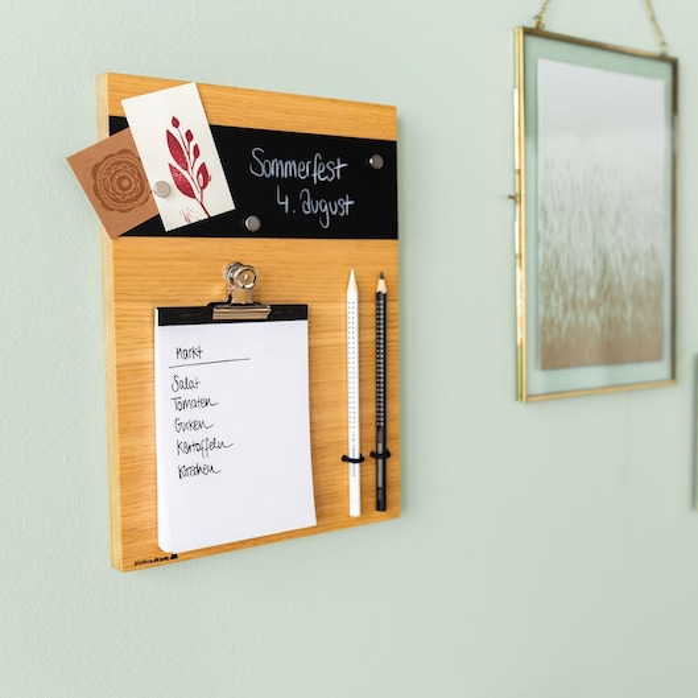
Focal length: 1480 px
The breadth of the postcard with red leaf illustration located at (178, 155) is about 4.9 cm.
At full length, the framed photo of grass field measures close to 28.9 cm.
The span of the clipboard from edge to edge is 10.2 cm.
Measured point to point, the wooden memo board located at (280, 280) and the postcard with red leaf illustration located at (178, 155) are 11.1 cm apart.
